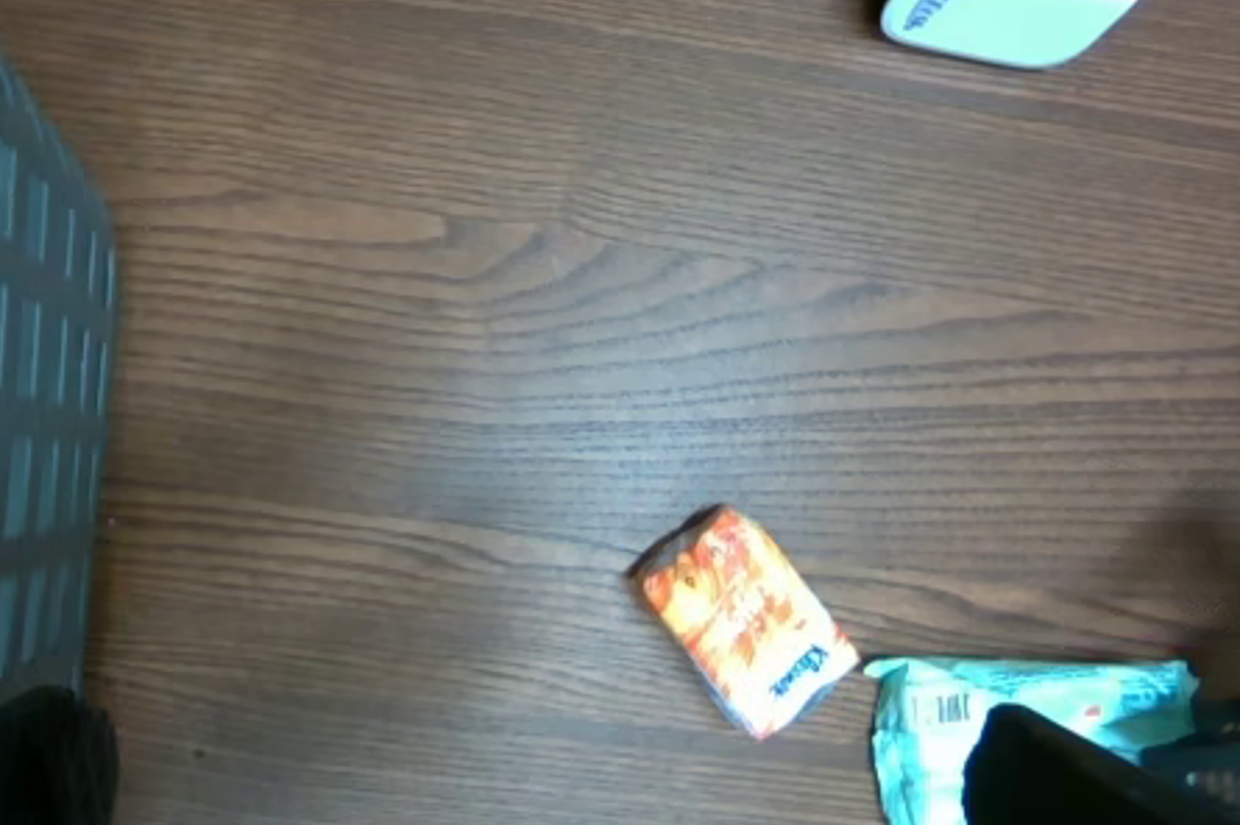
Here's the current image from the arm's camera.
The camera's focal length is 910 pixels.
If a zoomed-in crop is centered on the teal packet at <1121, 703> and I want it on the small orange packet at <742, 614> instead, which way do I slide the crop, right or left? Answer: Left
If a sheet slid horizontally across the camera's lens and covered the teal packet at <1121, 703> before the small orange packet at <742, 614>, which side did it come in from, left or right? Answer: Right
